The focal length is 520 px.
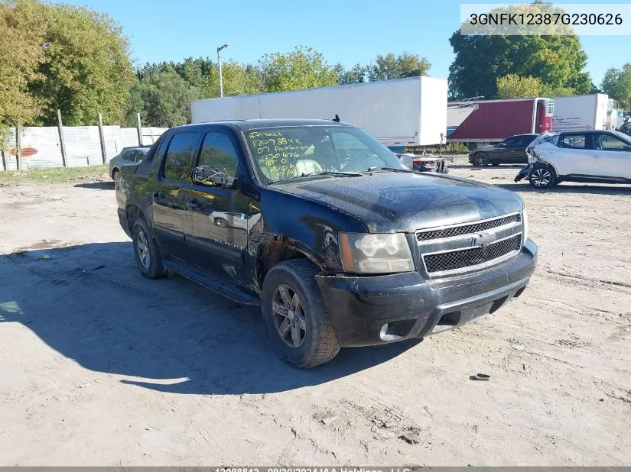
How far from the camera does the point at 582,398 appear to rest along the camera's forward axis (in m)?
3.45

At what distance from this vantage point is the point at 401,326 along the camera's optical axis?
3485mm

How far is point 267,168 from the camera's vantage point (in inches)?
176

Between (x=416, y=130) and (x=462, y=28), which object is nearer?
(x=416, y=130)

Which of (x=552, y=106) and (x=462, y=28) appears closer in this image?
(x=552, y=106)

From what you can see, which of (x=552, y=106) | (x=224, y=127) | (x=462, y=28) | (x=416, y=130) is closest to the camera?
(x=224, y=127)

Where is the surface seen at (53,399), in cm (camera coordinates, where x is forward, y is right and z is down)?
(368, -184, 115)

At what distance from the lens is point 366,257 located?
3.42m

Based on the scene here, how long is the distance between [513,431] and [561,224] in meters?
7.33

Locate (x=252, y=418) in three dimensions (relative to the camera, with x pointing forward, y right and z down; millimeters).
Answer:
(3373, -404, 1174)

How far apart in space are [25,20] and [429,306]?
118ft

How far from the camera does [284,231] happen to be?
389 cm

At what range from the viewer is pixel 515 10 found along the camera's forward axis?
60.2 metres

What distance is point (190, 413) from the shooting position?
3.45m

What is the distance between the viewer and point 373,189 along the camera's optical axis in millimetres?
4016

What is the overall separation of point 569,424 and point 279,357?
81.2 inches

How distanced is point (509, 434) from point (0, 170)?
28680 mm

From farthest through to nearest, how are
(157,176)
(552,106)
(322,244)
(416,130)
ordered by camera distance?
1. (552,106)
2. (416,130)
3. (157,176)
4. (322,244)

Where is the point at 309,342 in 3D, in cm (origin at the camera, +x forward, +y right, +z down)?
(370, -4, 75)

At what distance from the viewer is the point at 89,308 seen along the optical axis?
5587 millimetres

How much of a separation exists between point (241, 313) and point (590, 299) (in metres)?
3.55

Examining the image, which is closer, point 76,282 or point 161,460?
point 161,460

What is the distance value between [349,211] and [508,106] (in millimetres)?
28848
